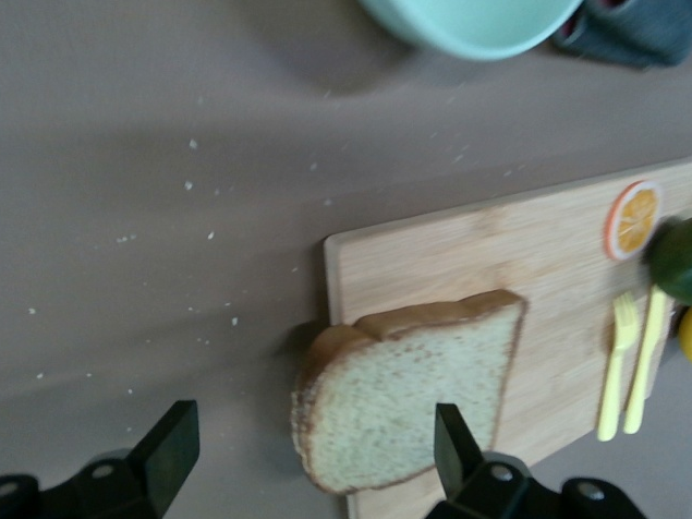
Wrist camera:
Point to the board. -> x=520, y=270
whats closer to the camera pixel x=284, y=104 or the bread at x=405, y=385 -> Pixel x=284, y=104.
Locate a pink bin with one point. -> There isn't a pink bin in this view.
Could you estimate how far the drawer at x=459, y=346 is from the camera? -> The camera can't see the drawer from here.
